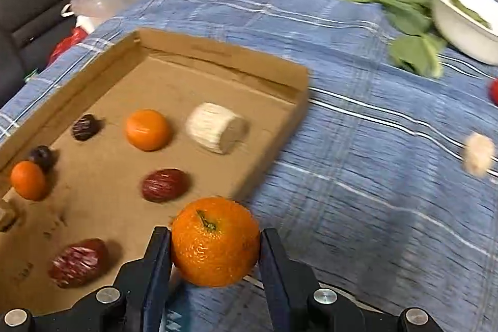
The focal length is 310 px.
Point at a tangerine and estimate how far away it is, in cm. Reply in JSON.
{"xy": [216, 241], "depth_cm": 10.2}
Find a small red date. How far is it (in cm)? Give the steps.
Location: (165, 185)
Edge pixels: (166, 168), (166, 202)
Size in the image = 202 - 168 = 34 px
Actual size ≈ 2.3 cm
Depth = focal length * actual size / size in the image = 310 * 2.3 / 34 = 21.0 cm
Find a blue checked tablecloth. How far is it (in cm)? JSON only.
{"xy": [395, 170], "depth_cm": 19.8}
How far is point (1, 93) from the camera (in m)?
0.90
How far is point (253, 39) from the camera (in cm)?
30.0
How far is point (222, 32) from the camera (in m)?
0.32
